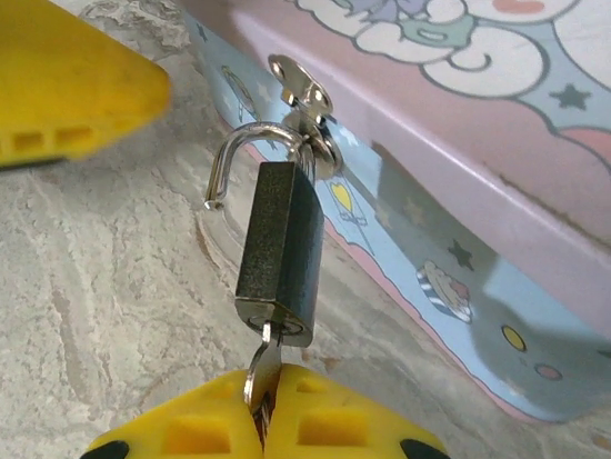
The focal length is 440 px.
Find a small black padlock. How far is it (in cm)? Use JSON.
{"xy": [278, 278], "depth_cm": 7.4}
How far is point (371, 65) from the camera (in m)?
0.083
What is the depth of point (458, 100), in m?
0.073
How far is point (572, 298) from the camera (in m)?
0.063
